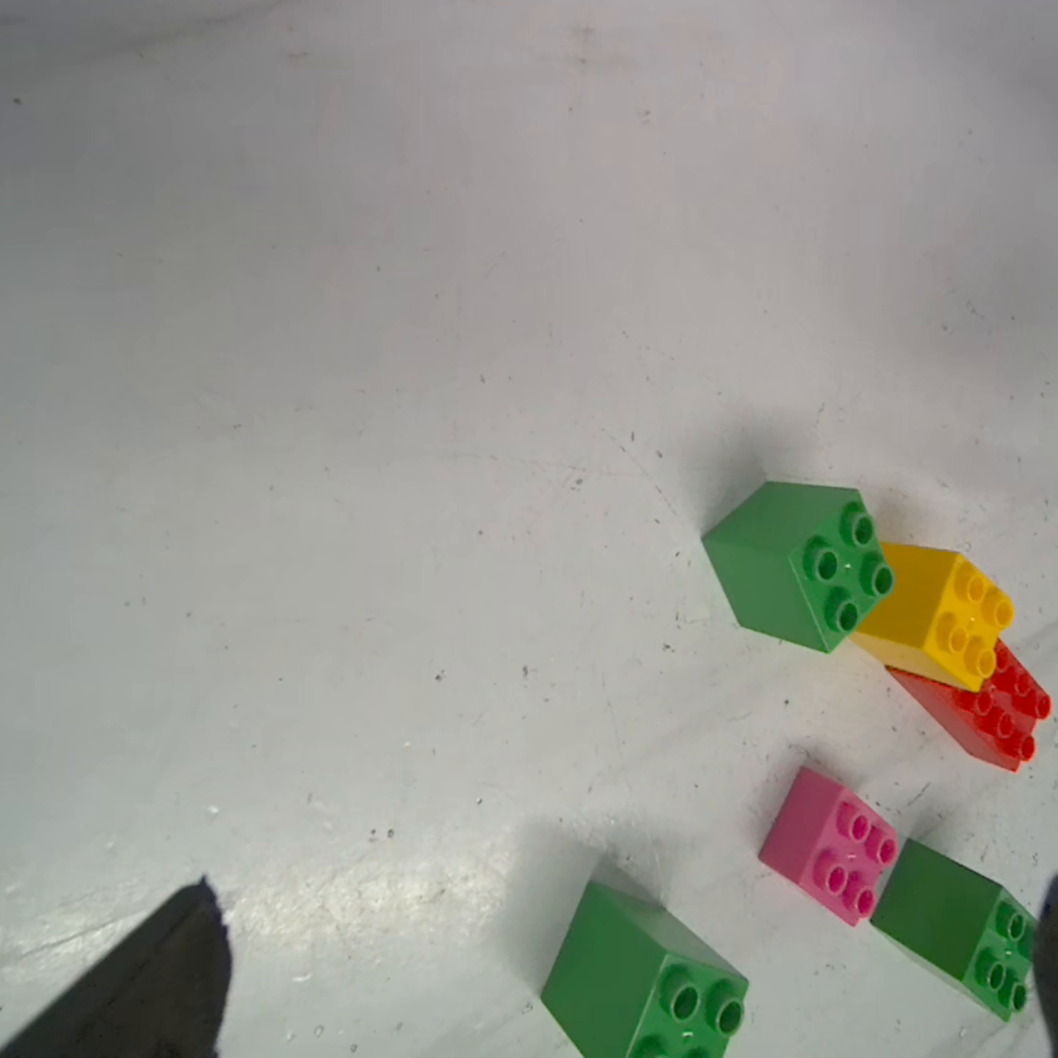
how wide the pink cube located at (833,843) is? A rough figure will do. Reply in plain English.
For the pink cube located at (833,843), the width is 4 cm.

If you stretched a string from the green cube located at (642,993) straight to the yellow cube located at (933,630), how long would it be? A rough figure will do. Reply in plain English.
The Euclidean distance from the green cube located at (642,993) to the yellow cube located at (933,630) measures 12 cm.

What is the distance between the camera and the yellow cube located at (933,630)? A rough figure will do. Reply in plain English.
The camera is separated from the yellow cube located at (933,630) by 23 cm.

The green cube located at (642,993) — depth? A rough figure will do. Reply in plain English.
Relative to the camera, the green cube located at (642,993) sits at a depth of 20 cm.

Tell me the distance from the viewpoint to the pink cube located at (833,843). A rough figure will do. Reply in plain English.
In this image, the depth of the pink cube located at (833,843) is roughly 26 cm.

